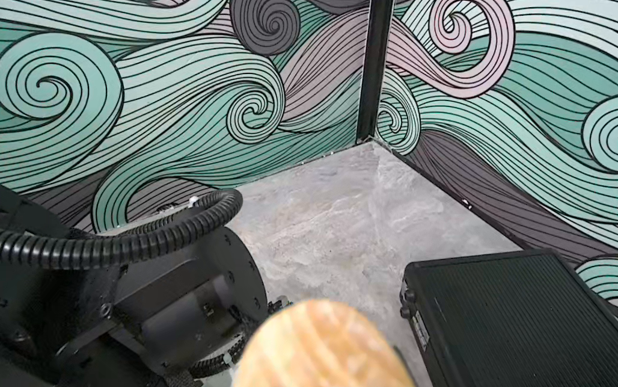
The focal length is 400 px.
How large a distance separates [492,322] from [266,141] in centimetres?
47.1

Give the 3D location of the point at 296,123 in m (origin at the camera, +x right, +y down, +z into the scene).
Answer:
(-0.021, -0.131, 0.782)

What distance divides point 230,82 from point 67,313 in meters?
0.50

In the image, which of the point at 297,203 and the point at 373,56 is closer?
the point at 297,203

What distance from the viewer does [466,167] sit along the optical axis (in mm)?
737

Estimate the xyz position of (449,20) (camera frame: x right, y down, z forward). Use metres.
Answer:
(0.246, -0.281, 0.665)

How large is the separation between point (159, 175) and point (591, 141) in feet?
2.11

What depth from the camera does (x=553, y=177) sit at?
606 mm

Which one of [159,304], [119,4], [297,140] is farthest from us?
[297,140]

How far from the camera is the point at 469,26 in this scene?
640 mm

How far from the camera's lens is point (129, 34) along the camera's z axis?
53.6 cm

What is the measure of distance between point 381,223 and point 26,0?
1.811ft

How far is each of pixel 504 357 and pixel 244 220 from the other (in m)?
0.38

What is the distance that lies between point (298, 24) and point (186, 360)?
0.57 meters

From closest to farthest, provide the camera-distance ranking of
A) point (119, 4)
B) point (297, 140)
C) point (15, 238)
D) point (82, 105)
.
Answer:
1. point (15, 238)
2. point (119, 4)
3. point (82, 105)
4. point (297, 140)

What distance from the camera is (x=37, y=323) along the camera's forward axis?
0.651 ft

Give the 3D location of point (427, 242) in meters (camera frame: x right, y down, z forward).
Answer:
(0.186, 0.066, 0.637)

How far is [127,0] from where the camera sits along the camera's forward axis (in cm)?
51.1

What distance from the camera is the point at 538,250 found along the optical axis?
0.54 metres

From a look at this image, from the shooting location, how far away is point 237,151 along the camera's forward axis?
73.3cm

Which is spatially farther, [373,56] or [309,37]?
[373,56]

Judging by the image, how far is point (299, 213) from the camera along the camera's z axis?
2.167 ft

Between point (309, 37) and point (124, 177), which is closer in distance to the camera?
point (124, 177)
